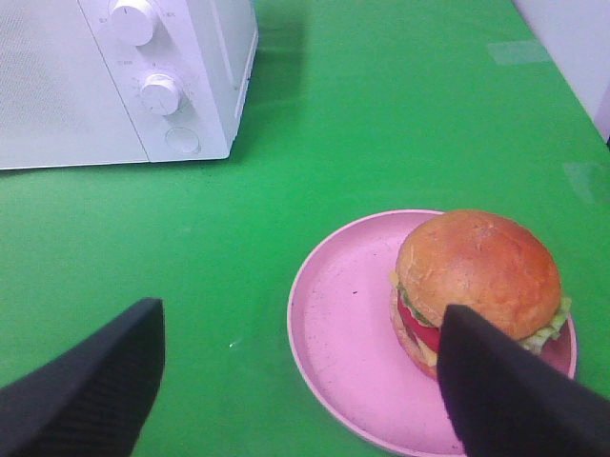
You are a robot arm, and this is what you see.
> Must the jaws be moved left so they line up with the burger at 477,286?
Nope.
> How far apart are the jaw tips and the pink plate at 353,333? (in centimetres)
roughly 27.0 centimeters
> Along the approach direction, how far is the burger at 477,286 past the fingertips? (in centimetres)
13.5 centimeters more.
